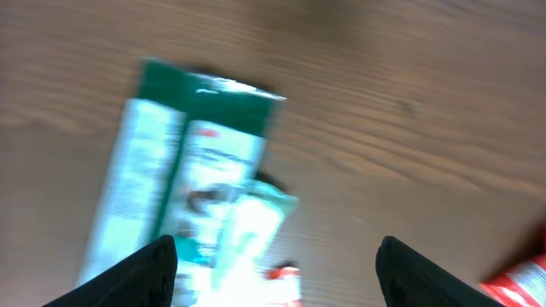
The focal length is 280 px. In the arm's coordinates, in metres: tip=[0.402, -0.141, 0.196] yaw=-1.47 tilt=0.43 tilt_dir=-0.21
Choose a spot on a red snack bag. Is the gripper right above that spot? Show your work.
Red snack bag: at (516, 288)
Spot straight below the gripper: (248, 180)
Offset right in the image ≈ 0.309 m
Offset up in the image ≈ -0.129 m
Image right, in the arm's axes = (cos(yaw), sin(yaw)) = (cos(-1.47), sin(-1.47)) = (0.101, -0.995)
Image up, in the arm's axes = (-sin(yaw), cos(yaw)) = (0.995, 0.101)
Move = offset right × image right + offset up × image up = 0.309 × (0.101, -0.995) + (-0.129) × (0.995, 0.101) = (-0.097, -0.320) m
Goal = tip + move = (0.402, -0.141) + (-0.097, -0.320) = (0.305, -0.461) m
Length of the move = √((-0.097)² + (-0.320)²) = 0.334 m
Lined up (within 0.02 m)? 0.334 ≥ 0.02, so no
